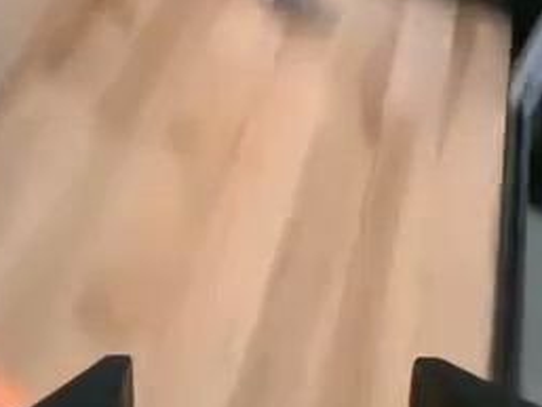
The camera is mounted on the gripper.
Operator: What is the depth value of point [171, 157]?
Robot: approx. 408mm
Operator: How far back from the lens is point [125, 389]?
Robot: approx. 92mm
Operator: How far does the camera sit from point [399, 112]?
Robot: approx. 509mm
Operator: What is the distance between the camera and point [363, 342]?
Robot: approx. 381mm
Operator: Camera distance of point [460, 239]?
Robot: approx. 457mm
Operator: How far off is point [30, 72] from whoever took this picture?
Robot: approx. 406mm
